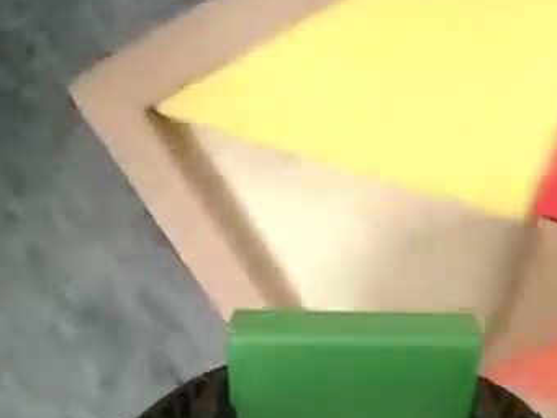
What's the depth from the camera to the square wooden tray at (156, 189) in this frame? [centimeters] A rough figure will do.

14

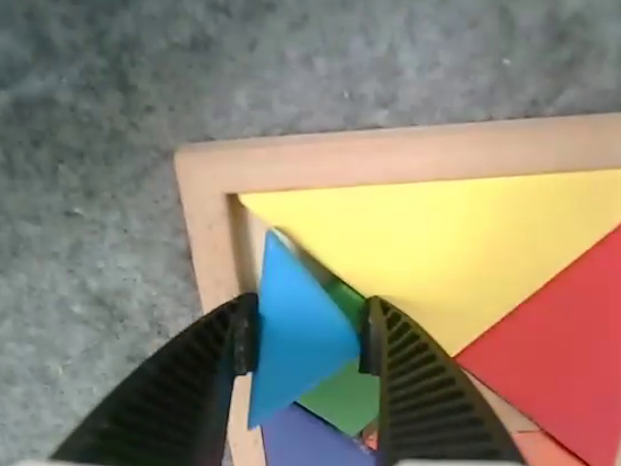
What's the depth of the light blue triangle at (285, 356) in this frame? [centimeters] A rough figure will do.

12

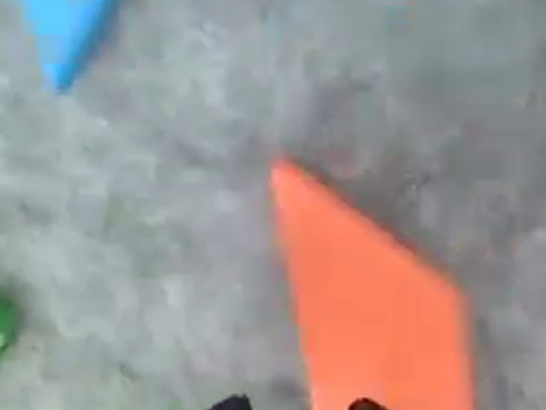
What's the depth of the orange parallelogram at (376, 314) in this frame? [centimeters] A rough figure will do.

13

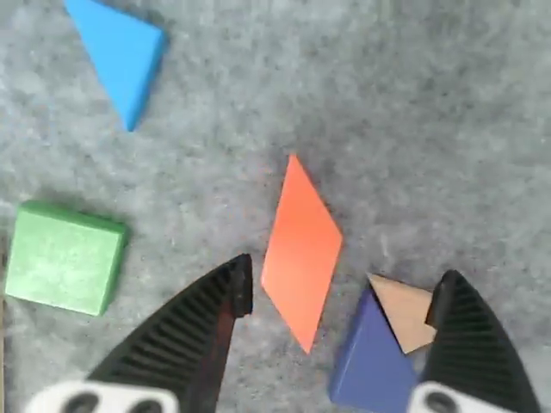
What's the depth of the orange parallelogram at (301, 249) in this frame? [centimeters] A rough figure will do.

14

